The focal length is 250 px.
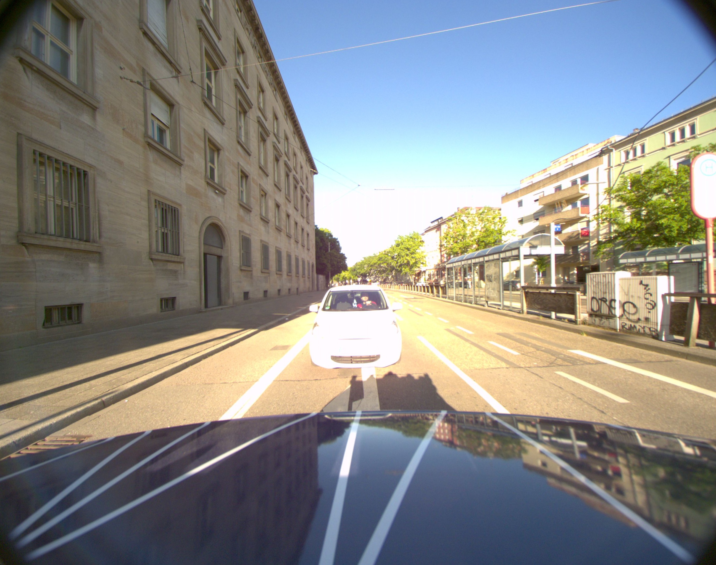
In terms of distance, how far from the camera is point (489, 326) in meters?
8.53

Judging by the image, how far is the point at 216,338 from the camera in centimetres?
750

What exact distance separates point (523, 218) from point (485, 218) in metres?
5.36

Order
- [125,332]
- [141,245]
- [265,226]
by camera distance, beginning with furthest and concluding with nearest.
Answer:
[265,226]
[141,245]
[125,332]

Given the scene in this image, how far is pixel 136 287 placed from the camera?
836 cm

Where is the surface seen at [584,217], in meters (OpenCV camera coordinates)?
(27.45, -8.27, 30.62)

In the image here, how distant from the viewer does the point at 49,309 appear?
19.7ft

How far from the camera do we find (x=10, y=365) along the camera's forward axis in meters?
4.86

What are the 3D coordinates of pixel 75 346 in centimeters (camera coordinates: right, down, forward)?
(-696, 151, 617)

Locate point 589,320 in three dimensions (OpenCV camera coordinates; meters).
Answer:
(6.17, 0.93, 6.74)

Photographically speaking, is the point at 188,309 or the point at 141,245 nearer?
the point at 141,245

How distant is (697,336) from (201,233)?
51.5 ft

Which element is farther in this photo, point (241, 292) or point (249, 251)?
point (249, 251)

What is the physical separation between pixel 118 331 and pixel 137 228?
3429mm

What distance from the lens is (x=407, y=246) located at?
63.9 meters

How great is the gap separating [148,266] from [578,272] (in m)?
45.2

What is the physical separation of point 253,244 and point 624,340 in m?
18.4

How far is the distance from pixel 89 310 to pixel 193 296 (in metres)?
4.28

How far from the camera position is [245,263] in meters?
16.2

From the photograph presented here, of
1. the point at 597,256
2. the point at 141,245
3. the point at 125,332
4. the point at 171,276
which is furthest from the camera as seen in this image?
the point at 597,256

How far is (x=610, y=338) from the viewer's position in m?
6.09

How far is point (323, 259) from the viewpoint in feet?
168
